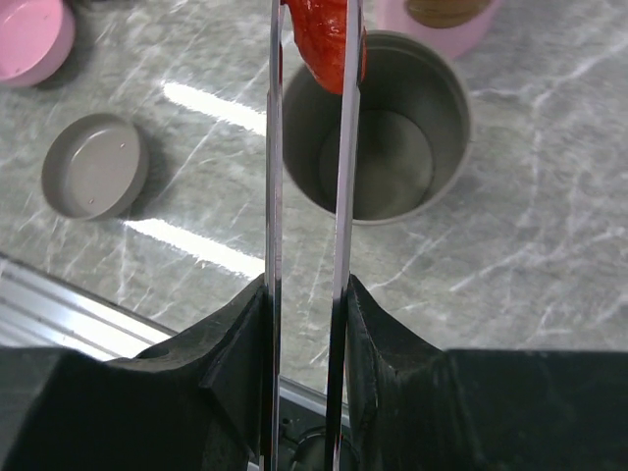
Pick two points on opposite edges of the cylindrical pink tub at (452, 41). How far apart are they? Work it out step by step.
True size ≈ 9.0 cm
Edges: (381, 28), (488, 28)
Size in pixels = 488 - 381 = 107 px
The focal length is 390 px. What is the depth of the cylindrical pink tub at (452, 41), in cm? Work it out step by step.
Distance from the camera = focal length × true size / size in pixels = 390 × 9.0 / 107 = 32.8 cm
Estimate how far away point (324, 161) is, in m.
0.360
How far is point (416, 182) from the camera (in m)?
0.345
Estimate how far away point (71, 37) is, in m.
0.378
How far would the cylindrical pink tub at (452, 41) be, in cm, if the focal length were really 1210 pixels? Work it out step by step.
Distance from the camera = focal length × true size / size in pixels = 1210 × 9.0 / 107 = 101.8 cm
